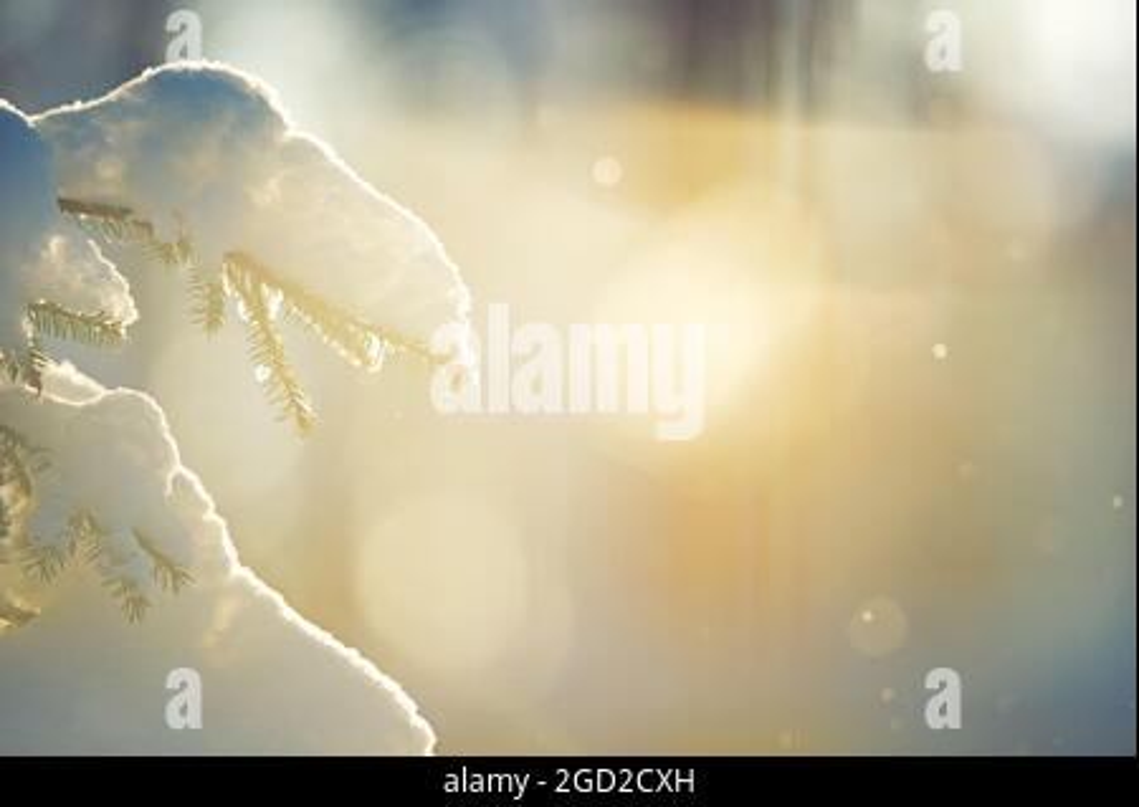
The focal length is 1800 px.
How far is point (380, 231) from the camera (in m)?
0.786
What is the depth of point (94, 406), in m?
0.796
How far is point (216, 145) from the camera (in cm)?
77.7
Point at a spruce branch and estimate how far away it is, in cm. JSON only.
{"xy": [272, 355], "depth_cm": 74.5}
